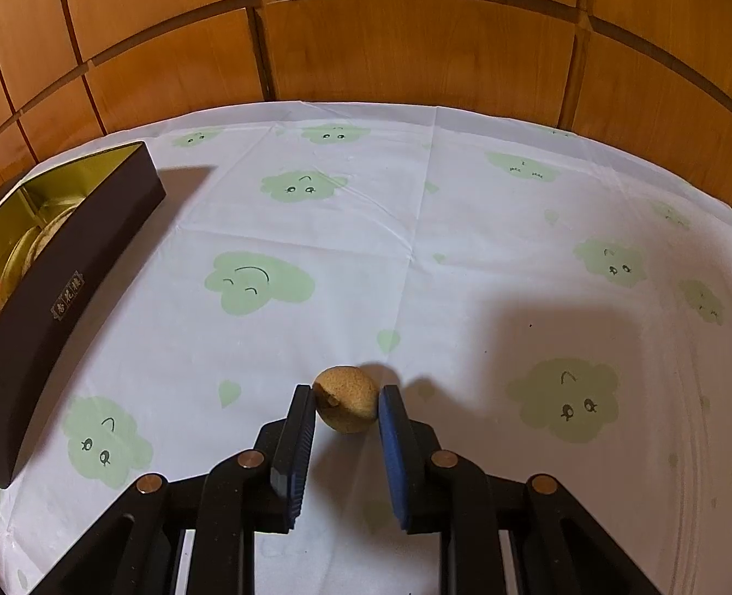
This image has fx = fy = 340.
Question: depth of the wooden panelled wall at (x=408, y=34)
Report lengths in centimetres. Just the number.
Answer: 29.6

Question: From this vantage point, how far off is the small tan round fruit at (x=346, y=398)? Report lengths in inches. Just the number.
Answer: 4.8

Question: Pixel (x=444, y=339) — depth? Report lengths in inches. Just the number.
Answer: 6.3

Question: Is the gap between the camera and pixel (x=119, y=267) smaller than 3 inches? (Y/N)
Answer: N

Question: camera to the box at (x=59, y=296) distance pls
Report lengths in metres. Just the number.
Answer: 0.142

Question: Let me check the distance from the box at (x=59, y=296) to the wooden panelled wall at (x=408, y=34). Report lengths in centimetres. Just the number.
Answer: 41.4

